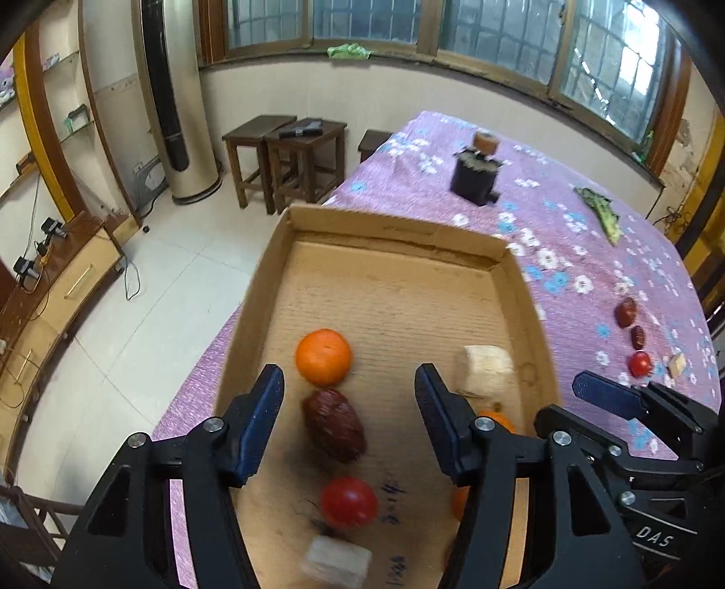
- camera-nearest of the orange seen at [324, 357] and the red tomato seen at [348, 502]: The red tomato
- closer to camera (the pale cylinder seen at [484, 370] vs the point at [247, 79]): The pale cylinder seen at [484, 370]
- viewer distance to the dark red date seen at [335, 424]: 5.2 inches
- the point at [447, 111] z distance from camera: 40.3 inches
